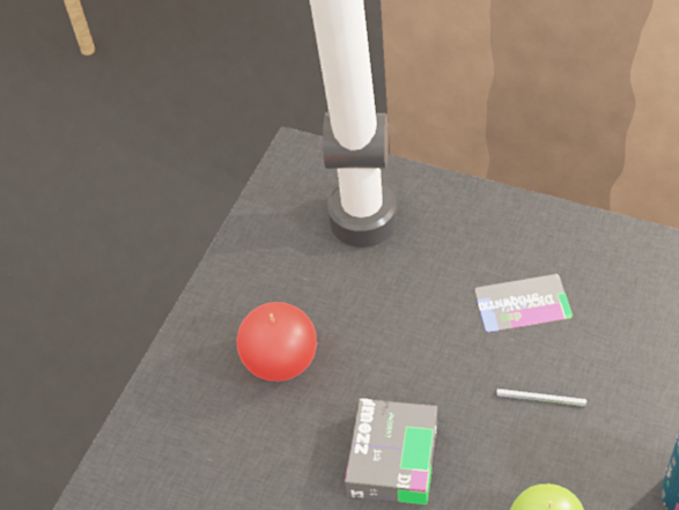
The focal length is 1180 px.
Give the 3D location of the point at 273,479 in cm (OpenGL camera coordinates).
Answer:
(-6.0, -20.3, -106.7)

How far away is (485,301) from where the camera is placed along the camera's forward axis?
116.8 cm

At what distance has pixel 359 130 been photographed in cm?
109.0

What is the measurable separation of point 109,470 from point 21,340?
3.291ft

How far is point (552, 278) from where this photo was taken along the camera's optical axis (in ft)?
3.868

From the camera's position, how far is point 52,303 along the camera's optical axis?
2075mm

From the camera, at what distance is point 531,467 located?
1054 mm

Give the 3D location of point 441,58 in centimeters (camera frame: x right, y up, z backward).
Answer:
(13.9, 26.8, -161.7)

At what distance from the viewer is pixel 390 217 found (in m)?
1.203

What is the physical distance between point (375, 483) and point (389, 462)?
0.96 inches

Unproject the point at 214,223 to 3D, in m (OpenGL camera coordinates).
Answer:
(-0.226, 0.056, -2.159)

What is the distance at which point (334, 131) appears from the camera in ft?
3.633

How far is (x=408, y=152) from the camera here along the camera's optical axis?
70.66 inches

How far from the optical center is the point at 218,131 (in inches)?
90.57

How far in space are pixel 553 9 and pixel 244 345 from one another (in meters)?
0.649
